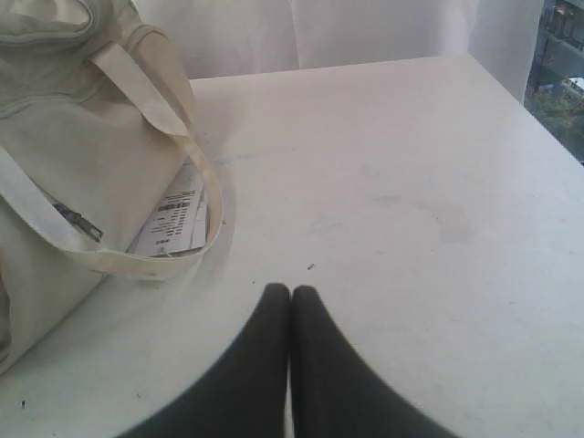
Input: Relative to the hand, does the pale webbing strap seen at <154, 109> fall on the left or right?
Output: left
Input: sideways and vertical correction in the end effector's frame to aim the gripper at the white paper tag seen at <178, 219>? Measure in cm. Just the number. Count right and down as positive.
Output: -10.0, 9.1
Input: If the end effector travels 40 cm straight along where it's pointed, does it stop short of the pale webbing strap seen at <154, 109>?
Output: nope
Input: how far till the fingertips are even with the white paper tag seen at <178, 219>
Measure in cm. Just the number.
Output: 28.2
